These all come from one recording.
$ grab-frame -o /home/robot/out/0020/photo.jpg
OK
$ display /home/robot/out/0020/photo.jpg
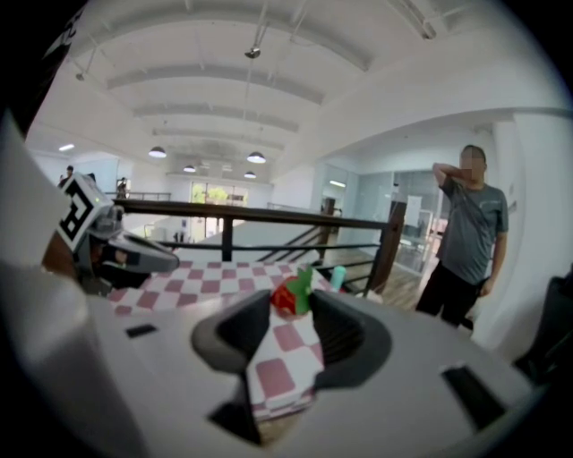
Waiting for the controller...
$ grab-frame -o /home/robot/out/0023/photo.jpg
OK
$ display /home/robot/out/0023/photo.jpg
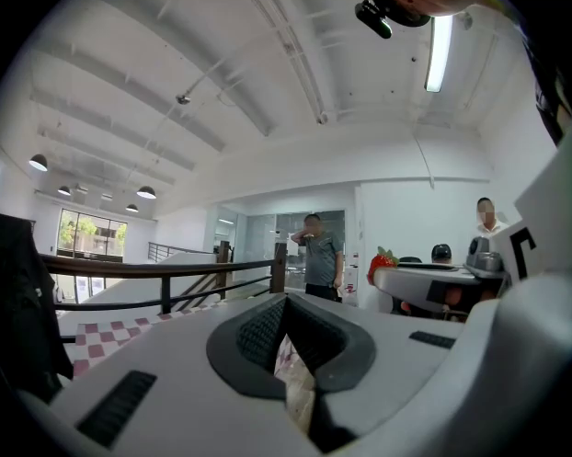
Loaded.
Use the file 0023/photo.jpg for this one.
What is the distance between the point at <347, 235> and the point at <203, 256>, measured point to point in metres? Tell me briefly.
Roughly 3.35 metres in a straight line.
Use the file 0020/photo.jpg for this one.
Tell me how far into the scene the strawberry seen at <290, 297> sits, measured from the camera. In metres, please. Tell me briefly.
Its depth is about 0.09 metres.
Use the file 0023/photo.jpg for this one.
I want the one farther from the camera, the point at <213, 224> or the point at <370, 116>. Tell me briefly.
That's the point at <213, 224>.
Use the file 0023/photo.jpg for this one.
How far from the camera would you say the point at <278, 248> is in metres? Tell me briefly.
I'd estimate 2.09 metres.
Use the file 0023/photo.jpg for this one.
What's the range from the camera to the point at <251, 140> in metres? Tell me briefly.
2.92 metres from the camera.
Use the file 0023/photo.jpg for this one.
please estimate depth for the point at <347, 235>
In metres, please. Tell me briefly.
Around 3.44 metres.
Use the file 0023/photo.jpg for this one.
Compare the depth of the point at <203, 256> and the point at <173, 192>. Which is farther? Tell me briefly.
Looks like the point at <173, 192>.
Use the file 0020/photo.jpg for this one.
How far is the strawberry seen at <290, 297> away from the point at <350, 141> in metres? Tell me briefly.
About 2.43 metres apart.
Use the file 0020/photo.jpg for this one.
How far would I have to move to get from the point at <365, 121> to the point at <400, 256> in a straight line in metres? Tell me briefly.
About 2.95 metres apart.
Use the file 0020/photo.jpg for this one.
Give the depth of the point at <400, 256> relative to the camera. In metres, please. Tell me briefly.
The depth is 2.64 metres.
